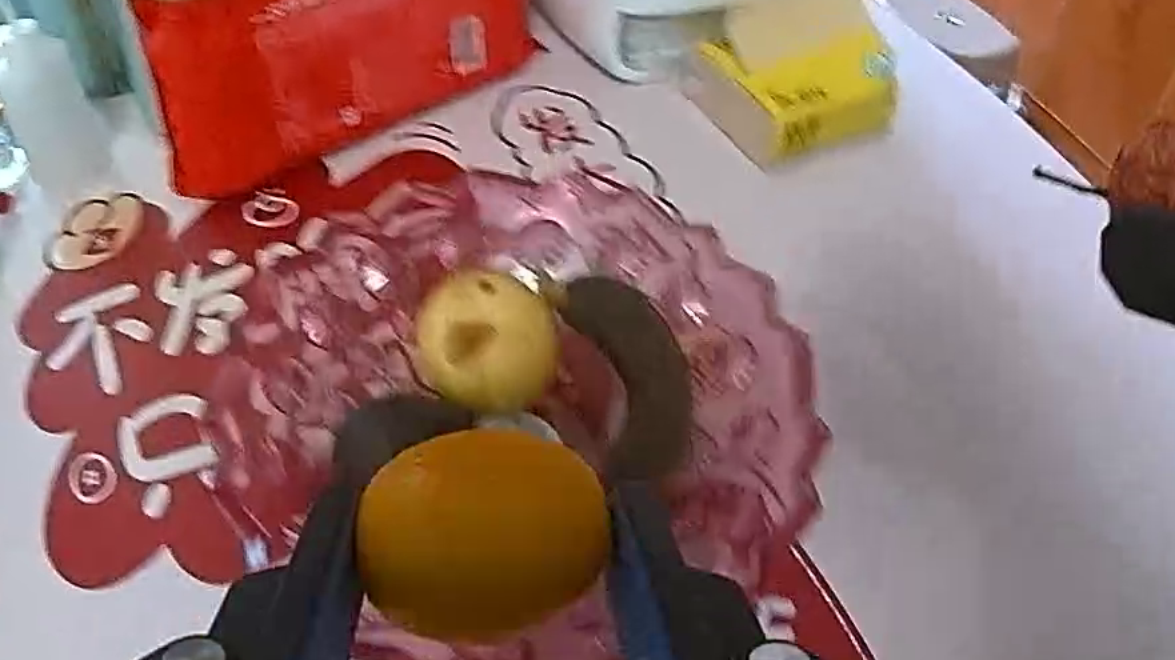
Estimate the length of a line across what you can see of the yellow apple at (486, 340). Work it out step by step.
Real size ≈ 7.3 cm
Edge pixels: (420, 307), (556, 375)
Size in pixels = sqrt((556 - 420)^2 + (375 - 307)^2) = 152 px
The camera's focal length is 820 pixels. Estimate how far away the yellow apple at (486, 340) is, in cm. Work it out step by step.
Distance = focal length * real size / size in pixels = 820 * 7.3 / 152 = 39.4 cm
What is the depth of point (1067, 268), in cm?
48.6
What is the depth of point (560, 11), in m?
0.62
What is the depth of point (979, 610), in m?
0.34
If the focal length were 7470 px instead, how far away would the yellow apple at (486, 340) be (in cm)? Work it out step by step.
Distance = focal length * real size / size in pixels = 7470 * 7.3 / 152 = 358.8 cm
